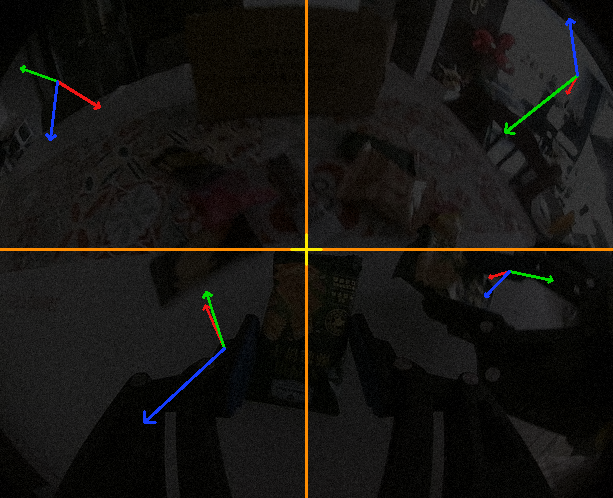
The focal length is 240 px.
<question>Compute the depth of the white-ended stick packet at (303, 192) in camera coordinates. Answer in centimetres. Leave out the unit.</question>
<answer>18.3</answer>
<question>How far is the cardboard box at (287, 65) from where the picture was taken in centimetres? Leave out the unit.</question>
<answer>19.4</answer>
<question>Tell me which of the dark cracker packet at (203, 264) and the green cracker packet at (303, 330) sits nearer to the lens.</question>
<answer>green cracker packet</answer>
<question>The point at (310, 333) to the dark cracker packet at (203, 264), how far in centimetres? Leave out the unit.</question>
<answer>9.1</answer>
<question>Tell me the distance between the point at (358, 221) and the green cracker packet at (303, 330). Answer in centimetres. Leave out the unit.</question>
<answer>11.5</answer>
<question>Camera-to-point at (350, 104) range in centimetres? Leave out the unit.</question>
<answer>25.0</answer>
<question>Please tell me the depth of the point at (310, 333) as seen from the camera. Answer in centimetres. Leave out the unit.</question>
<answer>11.4</answer>
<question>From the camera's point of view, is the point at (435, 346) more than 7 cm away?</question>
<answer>Yes</answer>
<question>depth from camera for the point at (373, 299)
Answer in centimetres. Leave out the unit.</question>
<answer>16.5</answer>
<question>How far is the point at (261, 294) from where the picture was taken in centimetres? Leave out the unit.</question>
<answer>16.2</answer>
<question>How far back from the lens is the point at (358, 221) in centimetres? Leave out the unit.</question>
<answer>19.4</answer>
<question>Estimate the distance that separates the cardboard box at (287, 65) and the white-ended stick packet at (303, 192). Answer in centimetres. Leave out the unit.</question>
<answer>16.2</answer>
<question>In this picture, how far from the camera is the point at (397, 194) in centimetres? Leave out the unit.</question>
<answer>17.5</answer>
